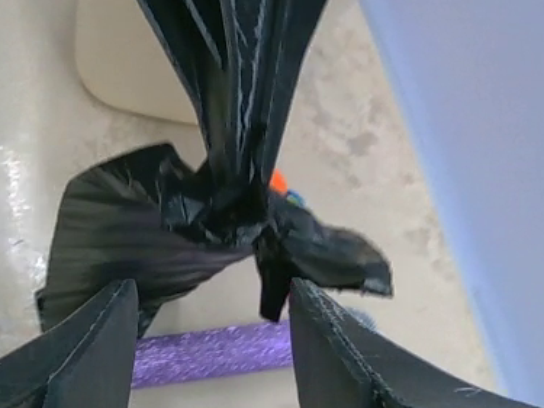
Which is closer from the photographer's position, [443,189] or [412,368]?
[412,368]

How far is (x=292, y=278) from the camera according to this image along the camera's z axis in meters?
0.151

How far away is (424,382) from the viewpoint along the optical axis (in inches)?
3.25

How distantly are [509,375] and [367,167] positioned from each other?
0.276 m

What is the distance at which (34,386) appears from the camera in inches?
2.95

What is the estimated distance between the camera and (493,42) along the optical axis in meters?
0.657

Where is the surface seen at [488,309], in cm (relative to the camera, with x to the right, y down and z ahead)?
(24.3, 12.0, 66.5)

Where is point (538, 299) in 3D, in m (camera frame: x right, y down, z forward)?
(0.281, 0.102, 0.626)

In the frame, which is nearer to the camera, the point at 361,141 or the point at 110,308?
the point at 110,308

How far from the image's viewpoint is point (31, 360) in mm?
87

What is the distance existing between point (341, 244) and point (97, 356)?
0.289ft

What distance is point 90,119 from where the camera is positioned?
20.29 inches

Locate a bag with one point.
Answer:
(122,230)

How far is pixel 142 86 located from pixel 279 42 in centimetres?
37.3

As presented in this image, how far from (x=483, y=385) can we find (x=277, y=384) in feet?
0.814

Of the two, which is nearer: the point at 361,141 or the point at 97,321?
the point at 97,321

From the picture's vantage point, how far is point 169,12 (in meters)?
0.172

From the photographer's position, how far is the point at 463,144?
697mm
